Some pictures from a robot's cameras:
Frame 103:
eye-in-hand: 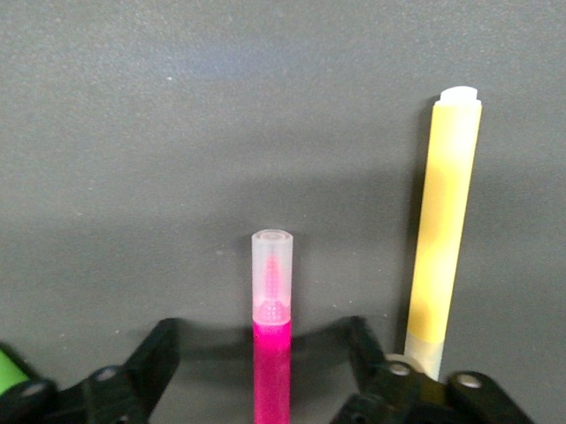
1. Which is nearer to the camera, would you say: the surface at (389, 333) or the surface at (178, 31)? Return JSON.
{"estimate": "surface at (178, 31)"}
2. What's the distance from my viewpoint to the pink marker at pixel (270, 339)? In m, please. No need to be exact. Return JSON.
{"estimate_m": 0.14}
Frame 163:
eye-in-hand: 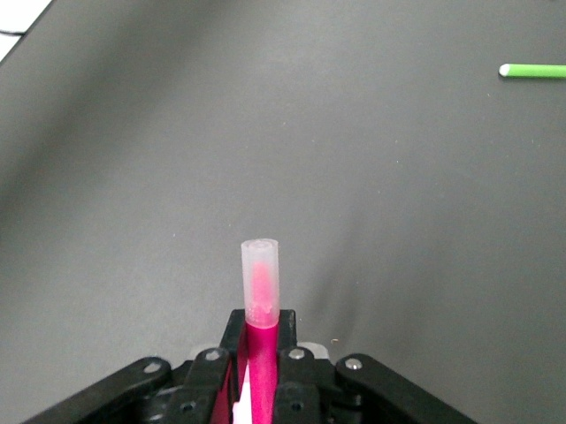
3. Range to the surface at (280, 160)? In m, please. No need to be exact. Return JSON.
{"estimate_m": 0.44}
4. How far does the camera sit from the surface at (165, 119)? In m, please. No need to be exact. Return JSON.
{"estimate_m": 0.44}
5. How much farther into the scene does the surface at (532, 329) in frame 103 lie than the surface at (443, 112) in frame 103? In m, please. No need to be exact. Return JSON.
{"estimate_m": 0.03}
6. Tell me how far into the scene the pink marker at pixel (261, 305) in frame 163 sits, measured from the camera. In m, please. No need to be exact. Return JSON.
{"estimate_m": 0.14}
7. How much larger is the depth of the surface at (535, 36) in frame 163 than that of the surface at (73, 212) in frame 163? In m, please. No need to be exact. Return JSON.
{"estimate_m": 0.11}
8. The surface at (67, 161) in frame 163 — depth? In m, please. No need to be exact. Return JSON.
{"estimate_m": 0.42}
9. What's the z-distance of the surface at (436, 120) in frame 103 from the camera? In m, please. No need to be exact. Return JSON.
{"estimate_m": 0.12}
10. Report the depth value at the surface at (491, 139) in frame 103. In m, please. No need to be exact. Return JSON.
{"estimate_m": 0.13}
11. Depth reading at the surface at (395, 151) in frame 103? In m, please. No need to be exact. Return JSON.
{"estimate_m": 0.13}
